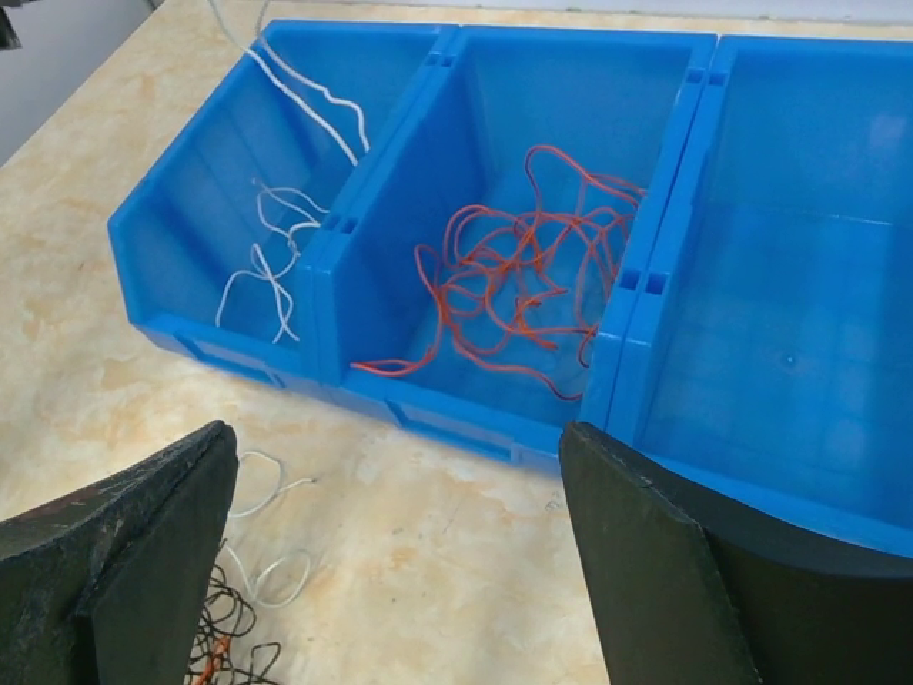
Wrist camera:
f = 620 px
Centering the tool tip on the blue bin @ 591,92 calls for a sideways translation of 4.4 inches right.
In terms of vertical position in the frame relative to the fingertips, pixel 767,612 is further down.
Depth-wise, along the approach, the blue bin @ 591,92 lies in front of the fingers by 11.1 inches.
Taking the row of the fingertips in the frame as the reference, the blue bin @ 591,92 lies above it.
